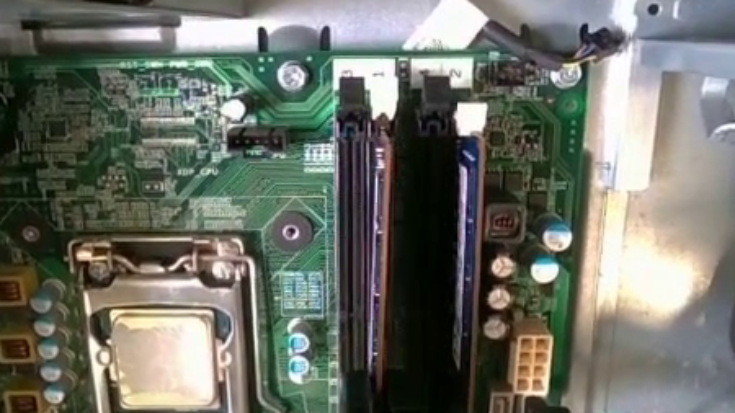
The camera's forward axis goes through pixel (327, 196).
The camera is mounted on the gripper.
Identify the square silver processor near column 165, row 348 and give its position relative to the camera as x, y, z in inches, using the axes x right, y down, z forward.
(-1.9, 1.7, 7.4)
In inches, what is the displacement from the camera's optical center to the CPU socket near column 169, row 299? Use the axes x right, y down, z forward.
(-1.8, 1.2, 7.3)
